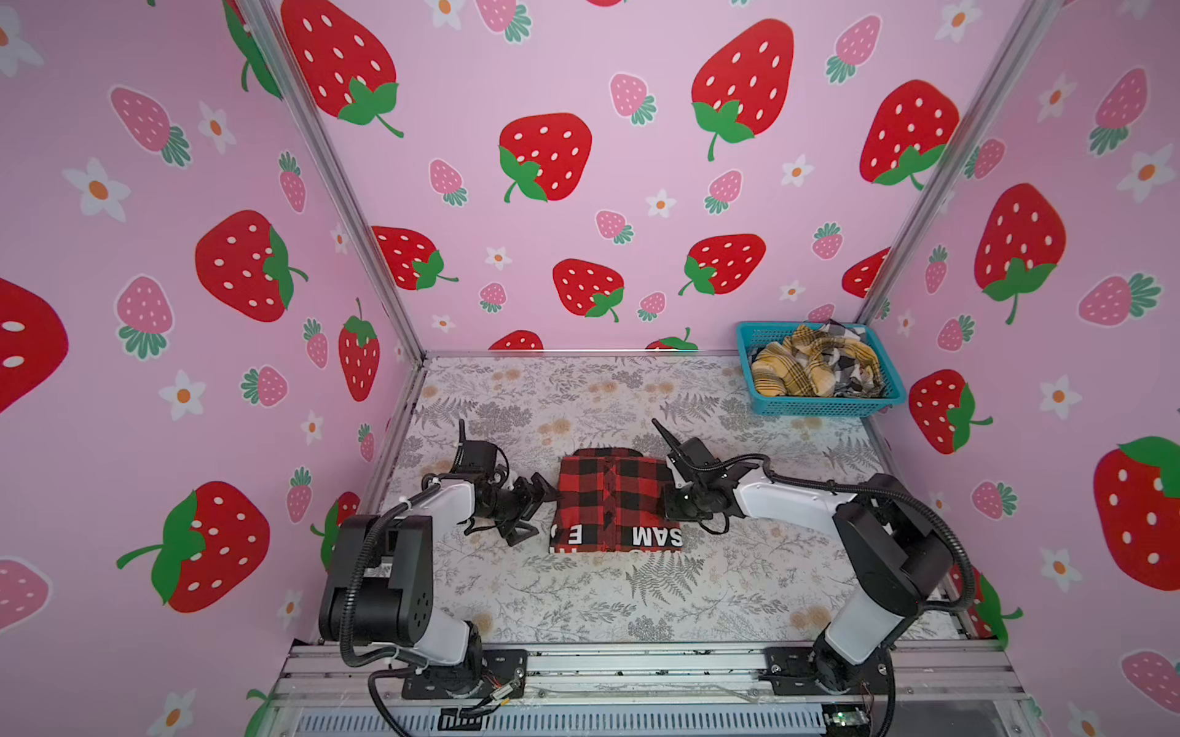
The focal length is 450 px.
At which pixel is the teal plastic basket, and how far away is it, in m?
(793, 370), 1.058 m
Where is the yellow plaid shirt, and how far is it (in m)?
(798, 366), 1.059 m
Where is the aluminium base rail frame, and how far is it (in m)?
(555, 674), 0.765 m
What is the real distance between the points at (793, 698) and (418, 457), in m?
0.867
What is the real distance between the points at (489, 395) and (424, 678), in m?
0.637
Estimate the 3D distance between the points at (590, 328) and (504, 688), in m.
0.824
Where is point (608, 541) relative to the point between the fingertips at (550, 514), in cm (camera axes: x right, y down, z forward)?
11.7, 3.9, -4.9
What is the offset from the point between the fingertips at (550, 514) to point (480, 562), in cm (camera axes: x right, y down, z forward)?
-13.3, 8.7, -2.5
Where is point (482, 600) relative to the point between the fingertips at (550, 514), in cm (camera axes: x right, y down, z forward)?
-11.7, 14.2, -7.3
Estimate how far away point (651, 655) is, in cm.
78.4
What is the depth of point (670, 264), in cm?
107.1
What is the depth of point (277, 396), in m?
0.748
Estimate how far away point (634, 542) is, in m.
0.858
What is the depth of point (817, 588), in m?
0.846
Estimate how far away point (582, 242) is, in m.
1.019
